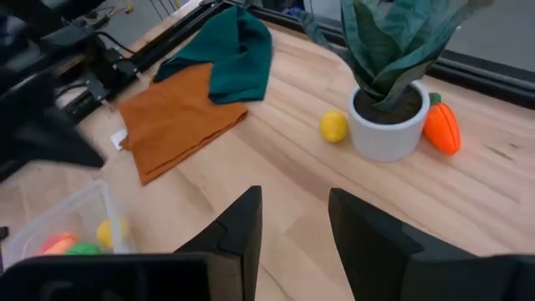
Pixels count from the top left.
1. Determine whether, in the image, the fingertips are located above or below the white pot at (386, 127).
Below
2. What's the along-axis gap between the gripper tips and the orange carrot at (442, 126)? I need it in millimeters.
Around 238 millimeters
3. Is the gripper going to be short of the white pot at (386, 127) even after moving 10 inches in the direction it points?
No
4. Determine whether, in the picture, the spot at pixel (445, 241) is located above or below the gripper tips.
Below
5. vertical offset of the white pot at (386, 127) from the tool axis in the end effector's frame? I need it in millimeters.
Down 29 millimeters
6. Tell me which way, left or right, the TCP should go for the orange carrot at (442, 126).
Right
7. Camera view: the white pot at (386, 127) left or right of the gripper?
Right
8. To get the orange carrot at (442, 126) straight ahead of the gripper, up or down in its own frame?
Down
